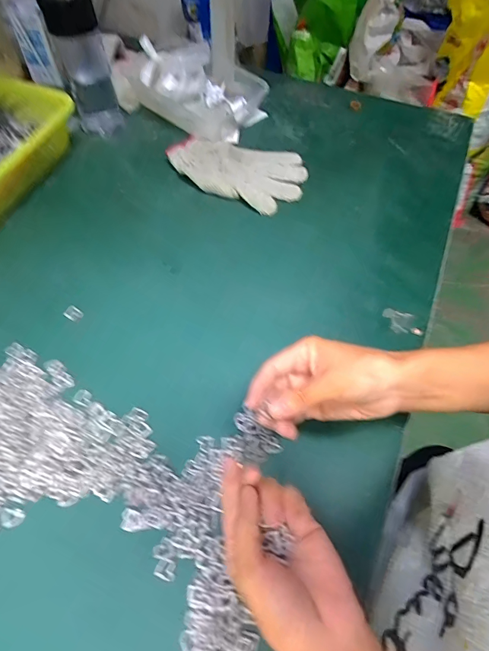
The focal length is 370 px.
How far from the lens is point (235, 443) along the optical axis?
354 millimetres

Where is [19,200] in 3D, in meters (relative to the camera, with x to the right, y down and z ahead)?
(-0.319, -0.178, 0.528)

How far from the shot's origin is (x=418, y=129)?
0.63 m

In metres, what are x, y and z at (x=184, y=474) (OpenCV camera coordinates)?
(-0.055, 0.136, 0.340)

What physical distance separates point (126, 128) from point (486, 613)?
727mm

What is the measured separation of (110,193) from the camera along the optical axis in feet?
1.75

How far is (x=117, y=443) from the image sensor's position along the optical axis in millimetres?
349

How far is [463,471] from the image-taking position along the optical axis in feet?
0.80

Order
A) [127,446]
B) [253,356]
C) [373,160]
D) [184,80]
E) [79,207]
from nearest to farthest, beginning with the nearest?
1. [127,446]
2. [253,356]
3. [79,207]
4. [373,160]
5. [184,80]

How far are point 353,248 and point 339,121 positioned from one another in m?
0.30

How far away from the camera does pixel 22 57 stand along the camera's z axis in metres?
0.65

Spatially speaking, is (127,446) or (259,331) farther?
(259,331)

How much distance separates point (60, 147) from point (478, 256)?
1561mm

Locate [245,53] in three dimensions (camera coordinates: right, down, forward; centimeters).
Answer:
(0.7, -128.4, 175.7)

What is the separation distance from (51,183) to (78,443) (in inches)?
15.90

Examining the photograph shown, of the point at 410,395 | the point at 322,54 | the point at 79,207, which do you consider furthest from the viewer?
the point at 322,54

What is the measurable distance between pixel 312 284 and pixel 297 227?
0.09 m

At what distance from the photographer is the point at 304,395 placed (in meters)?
0.28

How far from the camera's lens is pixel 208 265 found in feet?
1.52

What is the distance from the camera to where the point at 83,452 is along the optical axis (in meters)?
0.34

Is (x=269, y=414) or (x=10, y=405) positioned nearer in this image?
(x=269, y=414)

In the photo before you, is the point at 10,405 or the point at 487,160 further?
the point at 487,160

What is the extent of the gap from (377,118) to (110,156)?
17.97 inches
